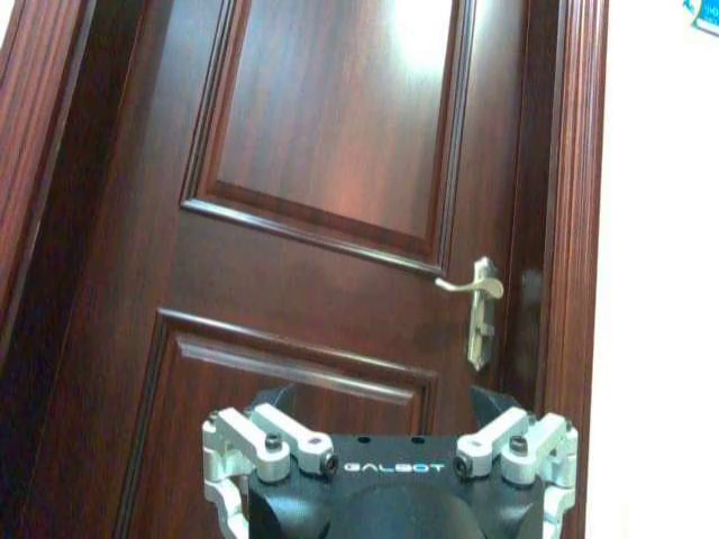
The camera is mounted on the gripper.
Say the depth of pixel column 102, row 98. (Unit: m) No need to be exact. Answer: 0.52 m
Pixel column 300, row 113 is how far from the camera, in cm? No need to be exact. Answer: 62 cm
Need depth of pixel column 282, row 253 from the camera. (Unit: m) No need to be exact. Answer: 0.58 m
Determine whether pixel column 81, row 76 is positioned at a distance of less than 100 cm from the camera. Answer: yep
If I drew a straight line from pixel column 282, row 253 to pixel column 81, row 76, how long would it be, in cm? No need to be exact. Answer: 31 cm
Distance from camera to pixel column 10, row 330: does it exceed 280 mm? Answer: yep
